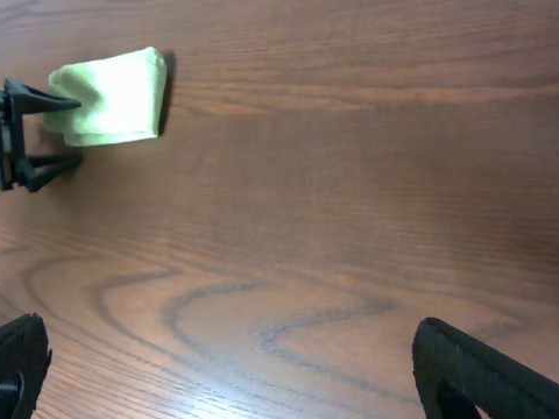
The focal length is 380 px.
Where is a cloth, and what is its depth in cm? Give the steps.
Position in the image: (117, 85)
Opposite edges: (99, 61), (112, 144)
Size in the image = √((112 − 99)² + (144 − 61)²) = 84 px
Actual size ≈ 10.4 cm
Distance from the camera = focal length × actual size / size in the image = 380 × 10.4 / 84 = 47.0 cm
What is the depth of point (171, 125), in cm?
44.6
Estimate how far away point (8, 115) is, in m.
0.377
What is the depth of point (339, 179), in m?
0.343
